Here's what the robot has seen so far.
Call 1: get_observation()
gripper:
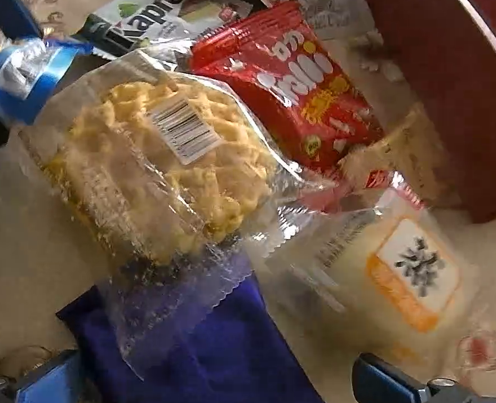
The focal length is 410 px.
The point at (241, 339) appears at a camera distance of 138mm.
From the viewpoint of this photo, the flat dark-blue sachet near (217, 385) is 131mm away.
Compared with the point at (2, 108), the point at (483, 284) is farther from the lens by 60mm.
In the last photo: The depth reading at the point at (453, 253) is 149mm.
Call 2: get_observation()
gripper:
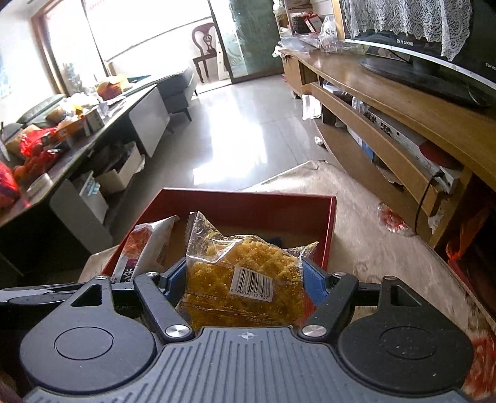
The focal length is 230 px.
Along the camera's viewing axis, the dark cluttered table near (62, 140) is 725mm out.
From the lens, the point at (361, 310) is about 217mm away.
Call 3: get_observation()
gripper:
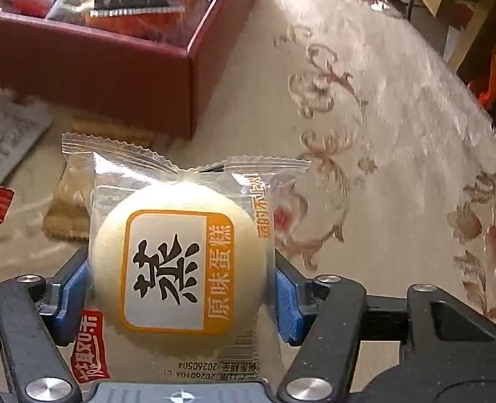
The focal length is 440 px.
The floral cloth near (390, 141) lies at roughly 276mm from the camera.
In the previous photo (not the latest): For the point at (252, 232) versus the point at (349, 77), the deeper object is the point at (349, 77).
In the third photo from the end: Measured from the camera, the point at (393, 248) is 141mm away.
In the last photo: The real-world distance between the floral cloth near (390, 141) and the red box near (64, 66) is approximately 207mm.
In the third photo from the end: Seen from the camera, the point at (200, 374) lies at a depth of 130mm.
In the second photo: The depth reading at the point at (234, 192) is 320mm.
